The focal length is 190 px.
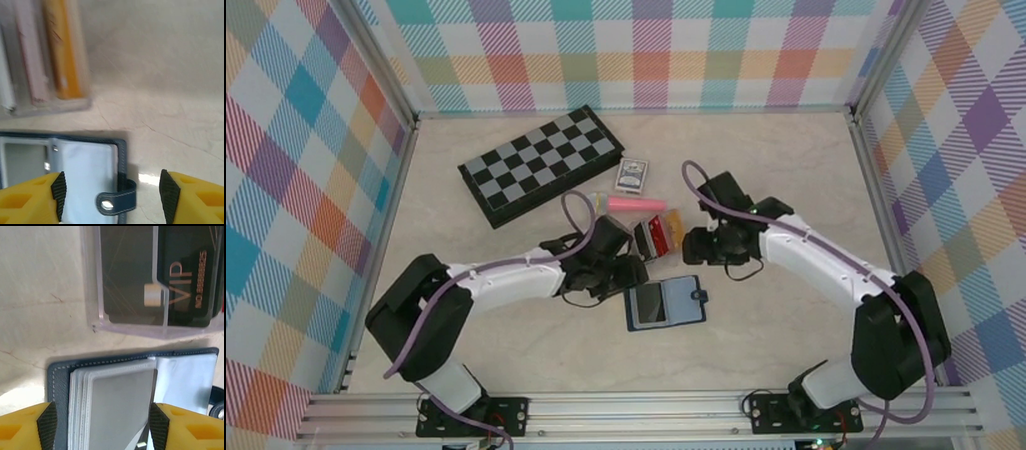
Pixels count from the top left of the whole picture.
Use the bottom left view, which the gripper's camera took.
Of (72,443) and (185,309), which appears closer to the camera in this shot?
(185,309)

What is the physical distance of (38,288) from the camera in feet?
0.328

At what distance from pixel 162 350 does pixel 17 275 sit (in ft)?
0.390

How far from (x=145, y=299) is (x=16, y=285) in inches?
2.61

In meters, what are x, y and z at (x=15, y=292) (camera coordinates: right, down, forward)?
(-0.049, -0.023, 0.095)

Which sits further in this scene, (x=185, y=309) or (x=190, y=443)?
(x=185, y=309)

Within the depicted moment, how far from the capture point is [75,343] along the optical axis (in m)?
0.119

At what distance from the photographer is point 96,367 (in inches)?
4.81

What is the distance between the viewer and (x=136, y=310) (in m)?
0.107

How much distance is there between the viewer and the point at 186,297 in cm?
9.5

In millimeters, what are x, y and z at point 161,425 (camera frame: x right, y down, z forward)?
(20, 35, 78)

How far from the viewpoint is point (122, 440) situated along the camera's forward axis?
0.143 meters

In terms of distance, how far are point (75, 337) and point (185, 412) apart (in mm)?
72

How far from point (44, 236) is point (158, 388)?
13.1cm

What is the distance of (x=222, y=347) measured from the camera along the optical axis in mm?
212

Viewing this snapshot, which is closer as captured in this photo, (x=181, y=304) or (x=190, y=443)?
(x=190, y=443)

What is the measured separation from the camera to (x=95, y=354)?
0.128 meters
